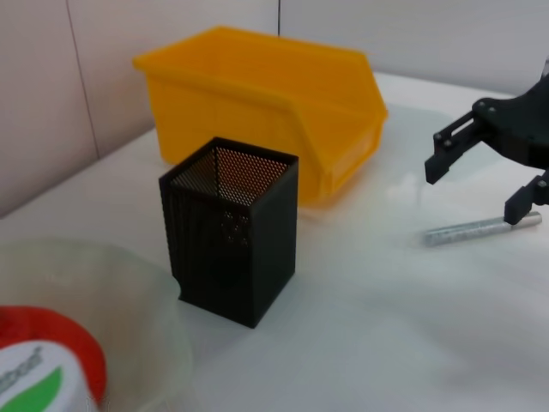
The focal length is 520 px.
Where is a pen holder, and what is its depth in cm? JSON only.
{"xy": [238, 223], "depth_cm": 32.9}
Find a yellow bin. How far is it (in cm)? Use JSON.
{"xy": [296, 115], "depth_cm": 43.2}
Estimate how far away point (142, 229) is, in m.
0.48
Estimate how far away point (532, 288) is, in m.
0.41
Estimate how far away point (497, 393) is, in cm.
33.5
